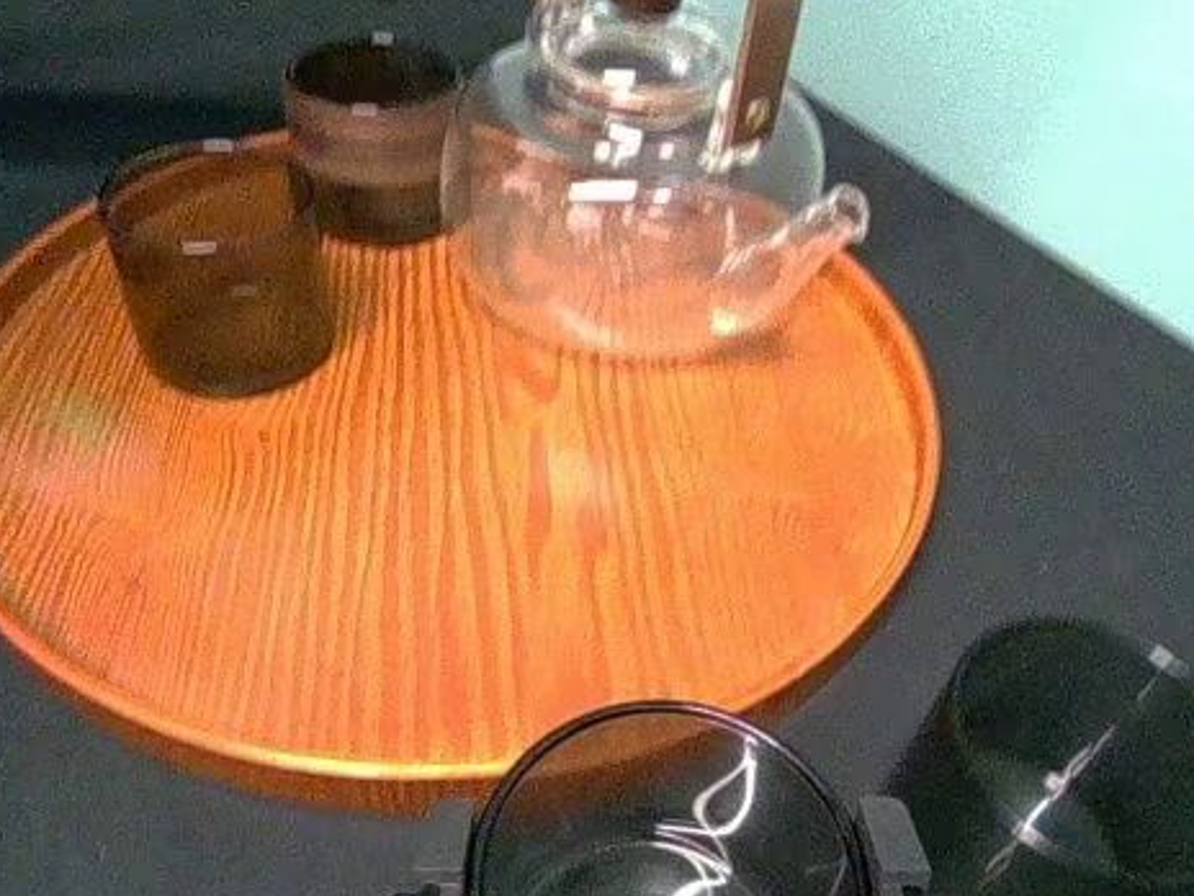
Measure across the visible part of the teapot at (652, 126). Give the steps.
Physical size: about 13.0 cm
Edges: (451, 126), (817, 126)
Size in pixels = 817 - 451 = 366 px
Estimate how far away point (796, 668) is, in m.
0.268
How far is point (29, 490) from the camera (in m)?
0.303
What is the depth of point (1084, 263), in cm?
46.6
